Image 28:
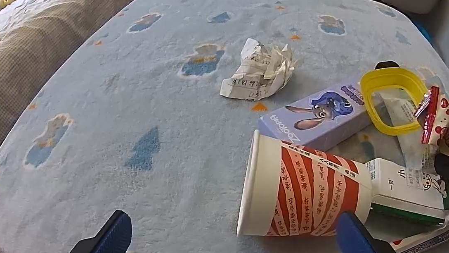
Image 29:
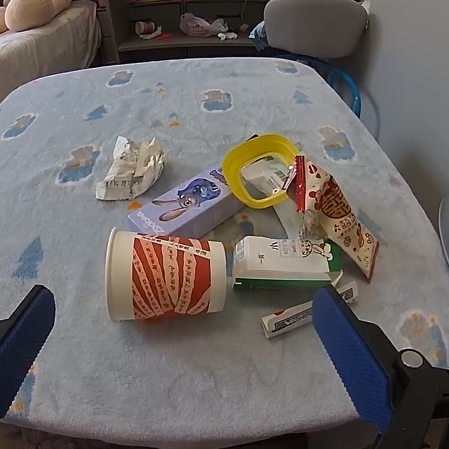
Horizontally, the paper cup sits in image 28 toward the right.
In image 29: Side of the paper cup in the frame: left.
